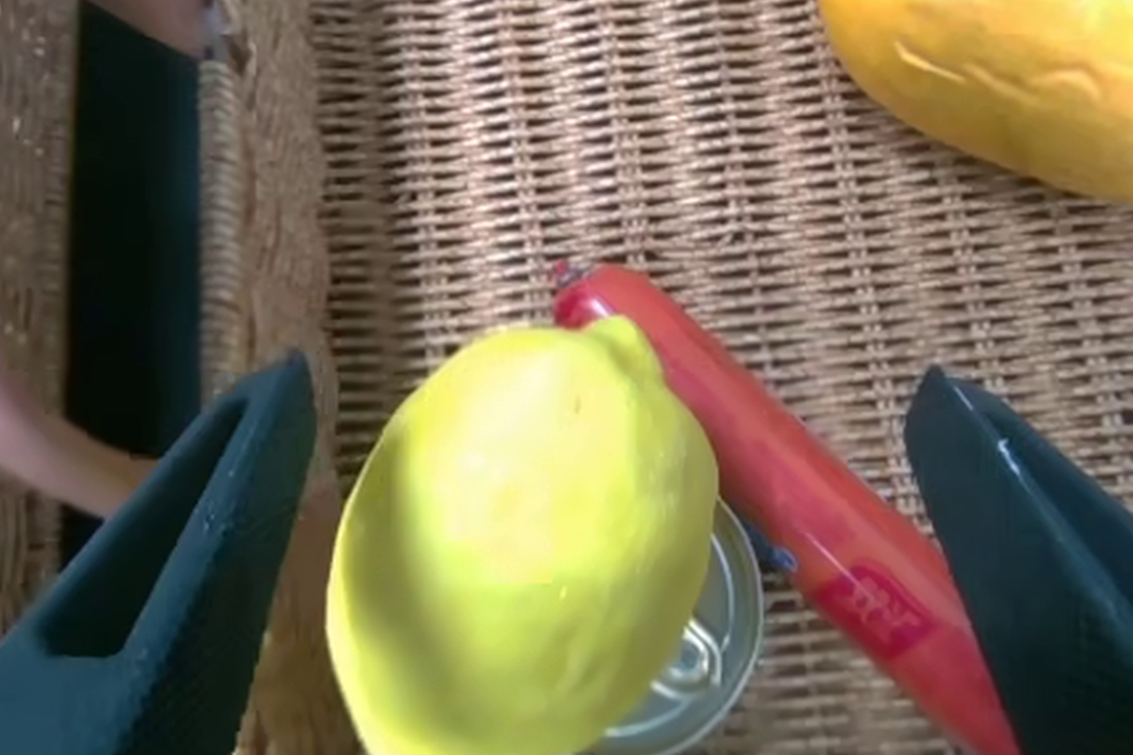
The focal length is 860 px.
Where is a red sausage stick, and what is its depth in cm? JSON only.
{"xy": [830, 545], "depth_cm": 19.4}
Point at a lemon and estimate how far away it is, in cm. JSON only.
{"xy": [521, 553], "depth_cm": 11.4}
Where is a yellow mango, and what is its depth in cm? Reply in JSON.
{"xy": [1068, 56], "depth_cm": 19.1}
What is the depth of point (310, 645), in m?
0.193
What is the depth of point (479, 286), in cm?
23.8
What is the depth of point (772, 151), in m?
0.242
